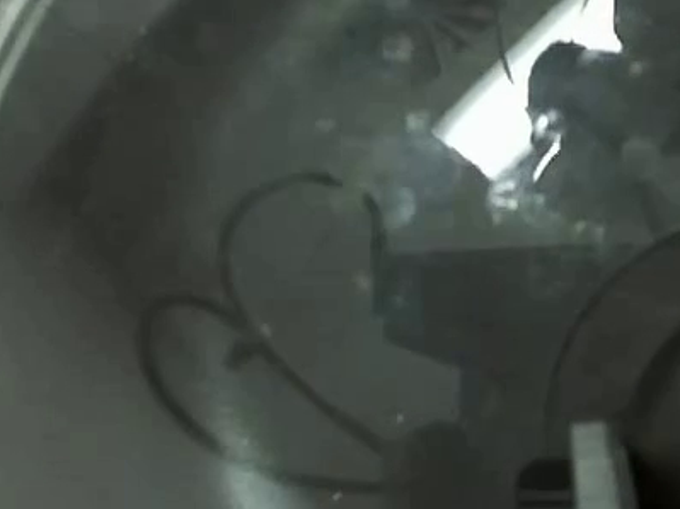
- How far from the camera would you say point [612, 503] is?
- about 13.7 cm
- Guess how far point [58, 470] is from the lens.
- about 21.5 cm
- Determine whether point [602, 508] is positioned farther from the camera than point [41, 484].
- no
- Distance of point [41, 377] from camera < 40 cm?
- yes
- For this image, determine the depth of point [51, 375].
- about 21.7 cm
